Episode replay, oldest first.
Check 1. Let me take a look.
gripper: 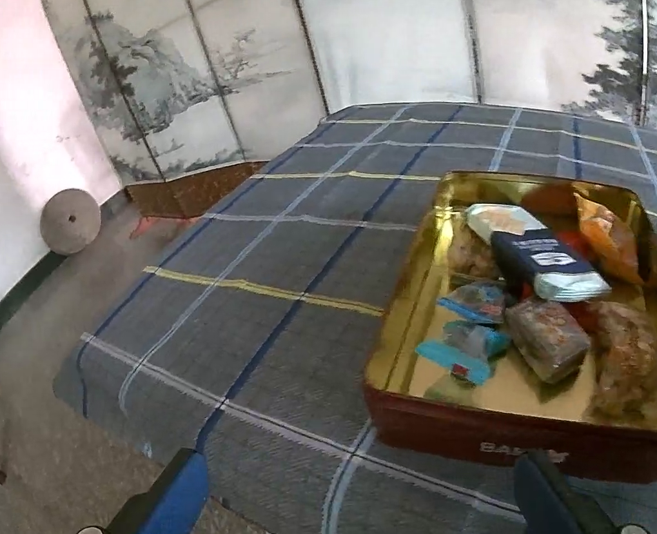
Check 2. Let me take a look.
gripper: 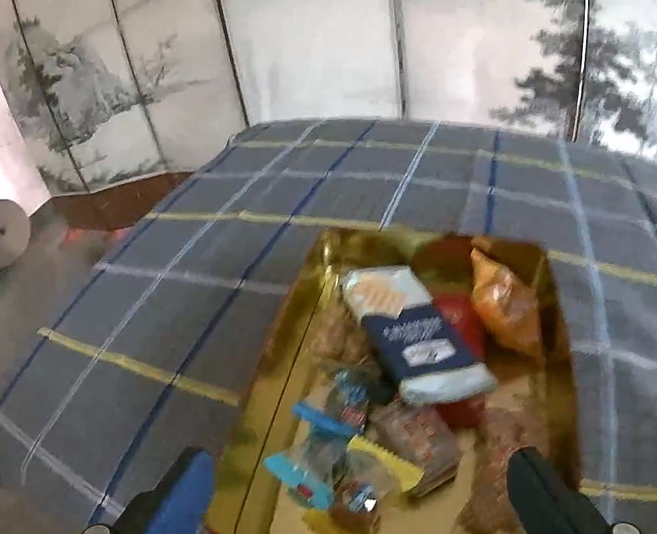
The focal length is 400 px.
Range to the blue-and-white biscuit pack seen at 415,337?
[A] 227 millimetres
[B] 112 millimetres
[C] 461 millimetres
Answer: A
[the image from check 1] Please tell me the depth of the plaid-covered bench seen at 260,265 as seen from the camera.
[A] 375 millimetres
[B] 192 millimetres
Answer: A
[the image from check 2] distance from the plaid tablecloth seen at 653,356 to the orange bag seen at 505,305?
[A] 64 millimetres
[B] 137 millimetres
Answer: B
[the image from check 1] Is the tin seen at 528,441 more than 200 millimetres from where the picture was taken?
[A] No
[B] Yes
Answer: A
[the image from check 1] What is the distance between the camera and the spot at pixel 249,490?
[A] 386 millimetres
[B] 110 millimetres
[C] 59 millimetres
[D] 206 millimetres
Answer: D
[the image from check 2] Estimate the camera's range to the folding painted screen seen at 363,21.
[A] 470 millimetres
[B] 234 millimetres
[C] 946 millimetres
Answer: C
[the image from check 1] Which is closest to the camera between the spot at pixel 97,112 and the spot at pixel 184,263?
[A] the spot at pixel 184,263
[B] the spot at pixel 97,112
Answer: A
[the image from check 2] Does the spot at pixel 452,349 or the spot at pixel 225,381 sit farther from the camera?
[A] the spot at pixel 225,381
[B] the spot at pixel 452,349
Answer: A
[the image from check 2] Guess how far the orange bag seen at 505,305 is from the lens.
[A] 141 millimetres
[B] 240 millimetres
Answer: B
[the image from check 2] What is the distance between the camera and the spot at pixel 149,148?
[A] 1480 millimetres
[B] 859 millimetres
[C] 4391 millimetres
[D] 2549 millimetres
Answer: A
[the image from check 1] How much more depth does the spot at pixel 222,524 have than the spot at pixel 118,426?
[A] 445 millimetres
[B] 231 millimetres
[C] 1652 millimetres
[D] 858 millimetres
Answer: A
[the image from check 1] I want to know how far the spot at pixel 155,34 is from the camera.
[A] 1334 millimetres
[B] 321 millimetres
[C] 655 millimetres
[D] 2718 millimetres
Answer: A
